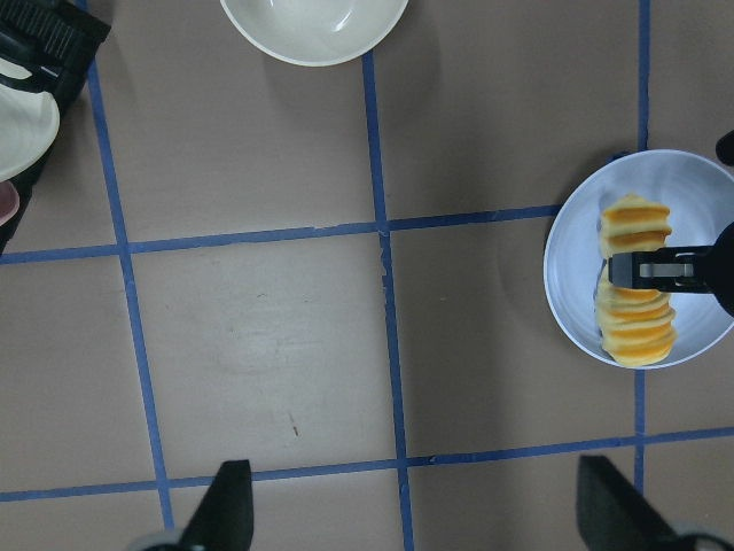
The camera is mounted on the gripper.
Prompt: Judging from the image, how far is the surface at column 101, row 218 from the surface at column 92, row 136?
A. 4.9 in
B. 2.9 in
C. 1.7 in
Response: B

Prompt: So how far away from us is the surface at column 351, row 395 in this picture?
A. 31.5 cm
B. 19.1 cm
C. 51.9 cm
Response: C

